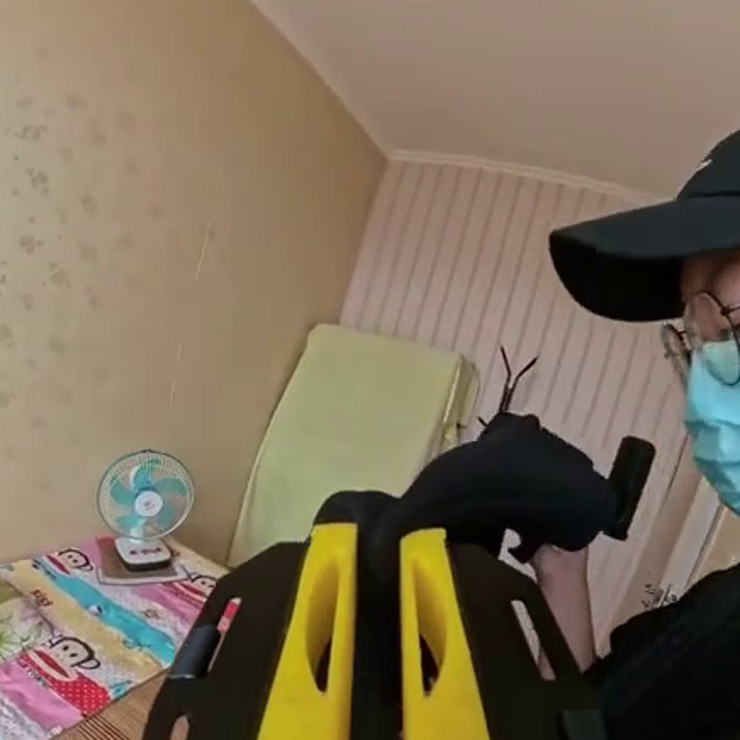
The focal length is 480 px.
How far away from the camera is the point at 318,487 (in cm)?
249.5

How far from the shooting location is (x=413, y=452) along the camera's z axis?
248.8 cm

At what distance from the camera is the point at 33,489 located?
4.830 feet

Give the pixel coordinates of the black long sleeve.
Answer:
(494, 486)

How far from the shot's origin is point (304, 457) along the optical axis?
102.72 inches

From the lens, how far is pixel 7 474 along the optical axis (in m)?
1.373
